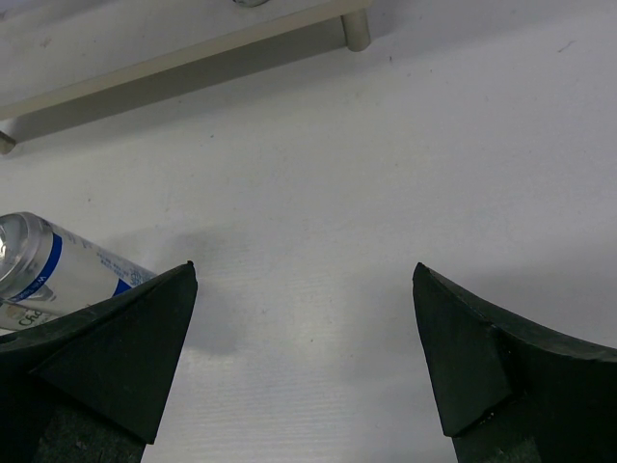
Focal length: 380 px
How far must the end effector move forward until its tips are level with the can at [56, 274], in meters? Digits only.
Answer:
0.037
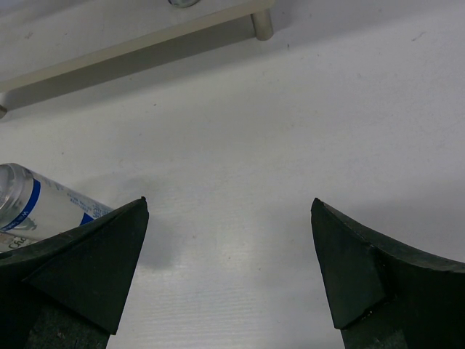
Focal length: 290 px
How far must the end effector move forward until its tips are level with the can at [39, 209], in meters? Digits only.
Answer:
0.037
